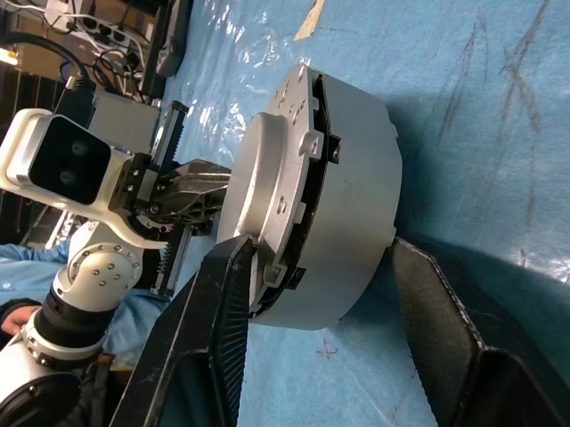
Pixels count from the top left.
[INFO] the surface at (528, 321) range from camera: 3 inches
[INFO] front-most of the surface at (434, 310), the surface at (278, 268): the surface at (434, 310)
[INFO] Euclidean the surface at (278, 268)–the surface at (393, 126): 2 inches
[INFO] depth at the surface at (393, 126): 4 inches
